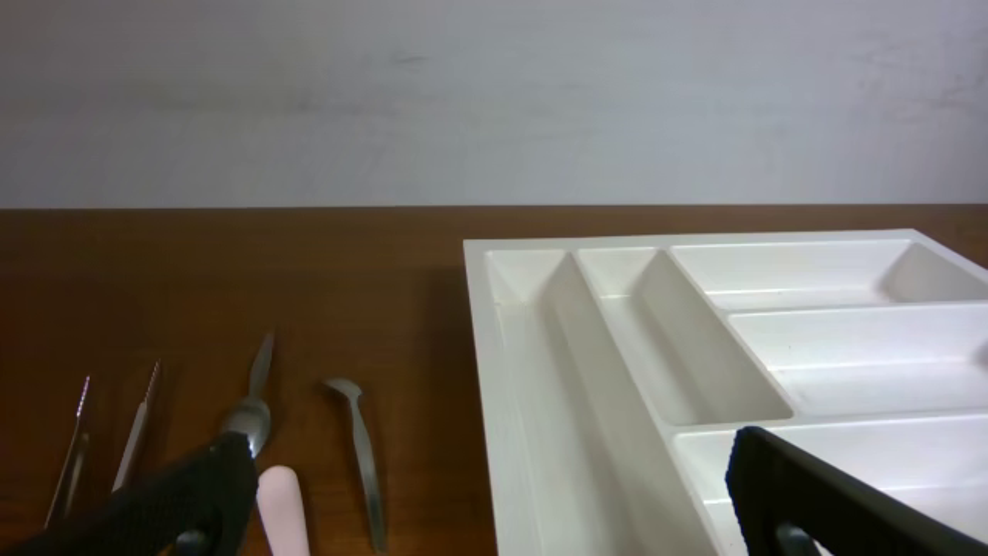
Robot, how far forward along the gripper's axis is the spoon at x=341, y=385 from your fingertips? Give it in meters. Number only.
0.208

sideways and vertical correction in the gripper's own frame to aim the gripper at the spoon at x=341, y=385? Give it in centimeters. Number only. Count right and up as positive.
-10.6, -14.6

